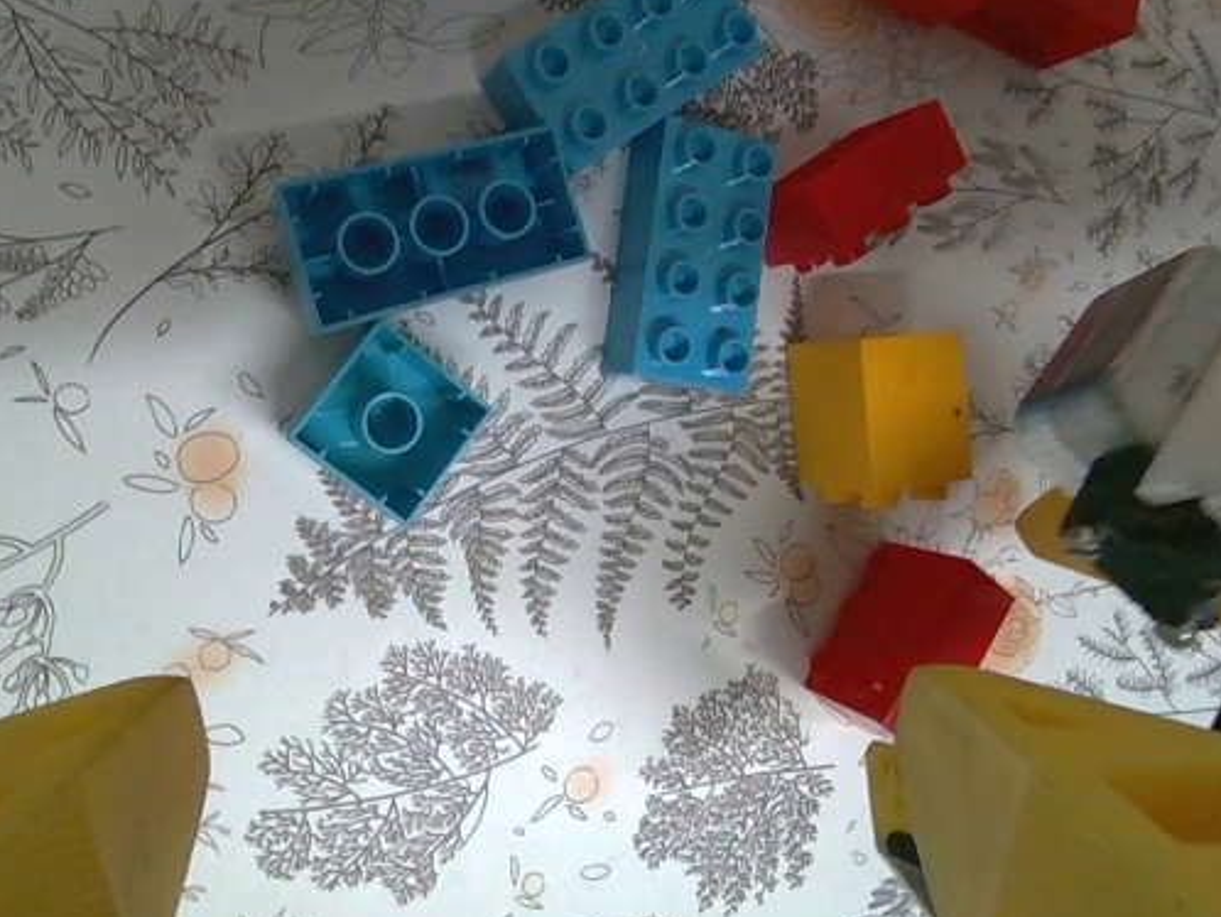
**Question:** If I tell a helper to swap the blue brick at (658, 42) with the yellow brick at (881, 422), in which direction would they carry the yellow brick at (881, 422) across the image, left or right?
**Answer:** left

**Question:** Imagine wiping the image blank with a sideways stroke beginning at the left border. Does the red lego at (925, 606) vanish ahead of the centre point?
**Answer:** no

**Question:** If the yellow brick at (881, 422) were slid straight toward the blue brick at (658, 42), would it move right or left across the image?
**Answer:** left

